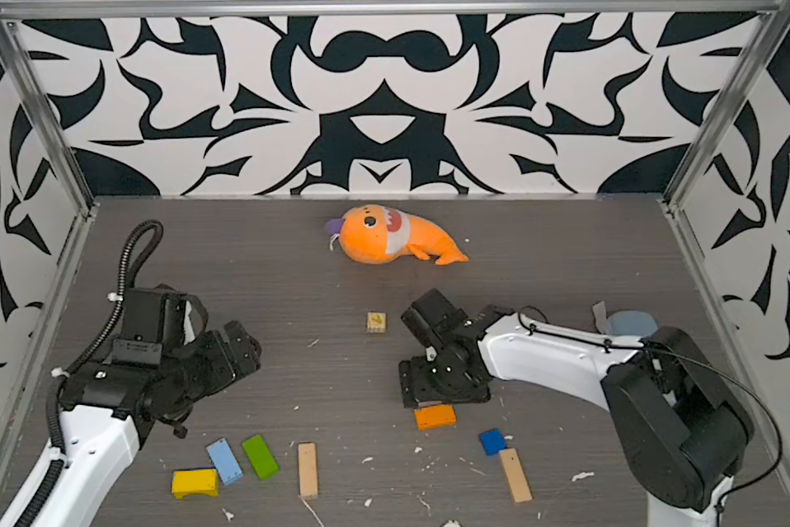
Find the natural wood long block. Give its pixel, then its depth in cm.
(515, 472), 87.7 cm
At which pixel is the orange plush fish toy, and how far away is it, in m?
(365, 234), 1.068 m
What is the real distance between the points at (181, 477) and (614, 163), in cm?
96.6
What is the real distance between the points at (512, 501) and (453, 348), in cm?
28.9
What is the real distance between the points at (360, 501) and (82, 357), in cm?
44.6
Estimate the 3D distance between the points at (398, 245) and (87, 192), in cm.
65.3
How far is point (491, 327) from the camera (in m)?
0.700
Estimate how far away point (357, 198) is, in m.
1.277
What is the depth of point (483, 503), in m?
0.864
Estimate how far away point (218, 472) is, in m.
0.875
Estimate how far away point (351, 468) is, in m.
0.897
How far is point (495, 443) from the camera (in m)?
0.920
